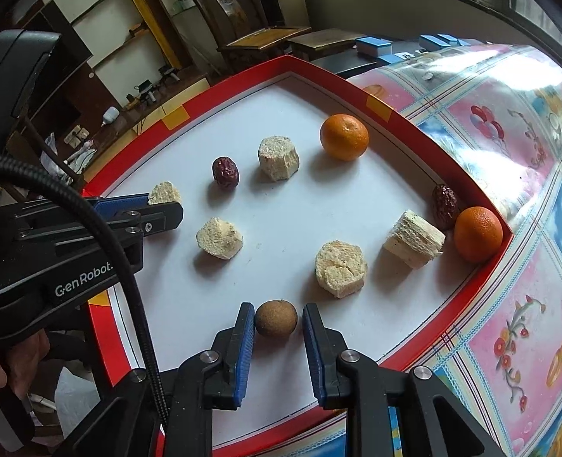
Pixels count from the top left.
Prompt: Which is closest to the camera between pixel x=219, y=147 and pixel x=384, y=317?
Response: Pixel x=384, y=317.

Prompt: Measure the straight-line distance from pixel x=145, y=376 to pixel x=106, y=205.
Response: 11 cm.

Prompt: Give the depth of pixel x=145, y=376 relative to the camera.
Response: 6 cm.

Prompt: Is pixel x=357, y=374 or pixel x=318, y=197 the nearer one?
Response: Pixel x=357, y=374.

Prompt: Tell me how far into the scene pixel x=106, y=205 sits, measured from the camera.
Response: 12 cm.

